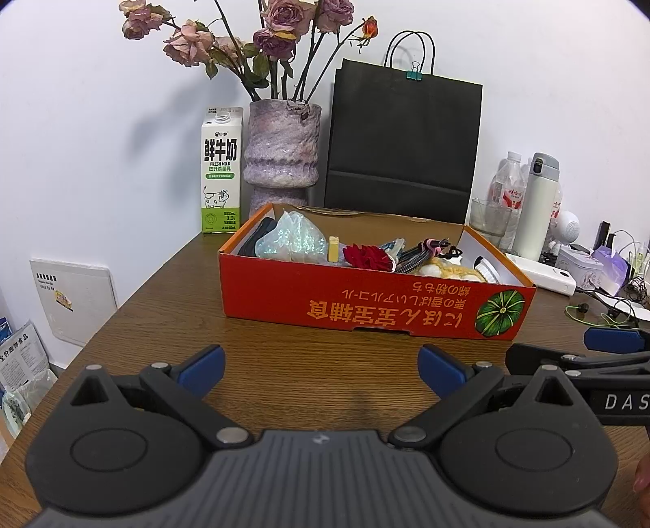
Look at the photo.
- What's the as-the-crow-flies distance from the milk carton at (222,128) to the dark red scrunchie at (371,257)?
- 36.6 cm
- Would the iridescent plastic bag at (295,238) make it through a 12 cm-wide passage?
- yes
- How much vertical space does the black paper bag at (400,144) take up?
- 30.9 cm
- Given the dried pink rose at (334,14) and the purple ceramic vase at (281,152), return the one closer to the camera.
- the dried pink rose
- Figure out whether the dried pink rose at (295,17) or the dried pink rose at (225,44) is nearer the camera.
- the dried pink rose at (295,17)
